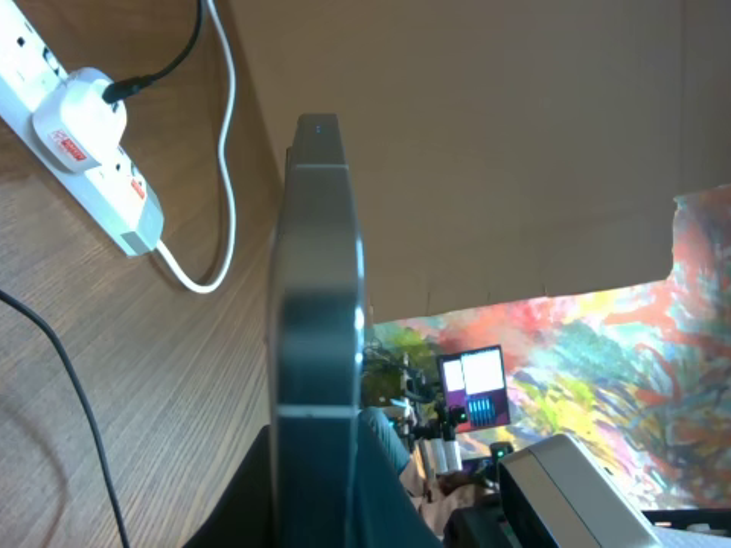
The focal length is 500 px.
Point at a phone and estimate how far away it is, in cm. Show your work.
Location: (317, 274)
Edges: (270, 331), (363, 331)
Size in pixels = 363 - 270 = 93 px
Actual size ≈ 1.0 cm
Depth = focal length * actual size / size in pixels = 500 * 1.0 / 93 = 5.4 cm
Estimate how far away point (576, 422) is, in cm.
270.0
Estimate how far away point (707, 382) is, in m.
2.515
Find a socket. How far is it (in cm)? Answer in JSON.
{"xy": [22, 76], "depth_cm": 31.3}
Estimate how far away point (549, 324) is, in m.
2.528
